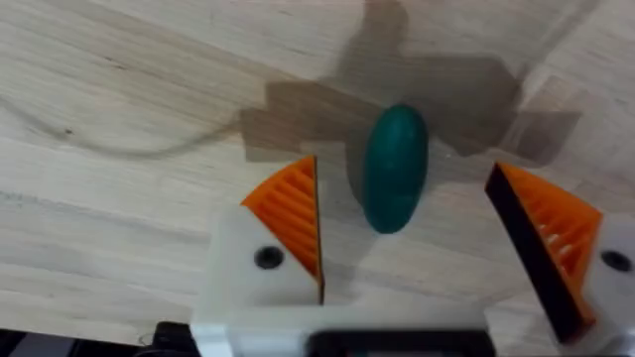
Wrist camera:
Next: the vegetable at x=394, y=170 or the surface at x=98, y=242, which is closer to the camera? vegetable at x=394, y=170
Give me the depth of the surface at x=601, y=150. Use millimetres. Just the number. 198
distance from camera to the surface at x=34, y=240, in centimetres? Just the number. 22.8
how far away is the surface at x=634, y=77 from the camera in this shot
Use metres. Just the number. 0.176
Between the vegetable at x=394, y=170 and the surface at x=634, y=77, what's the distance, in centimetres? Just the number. 12.7
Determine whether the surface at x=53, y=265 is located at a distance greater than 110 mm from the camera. Yes.
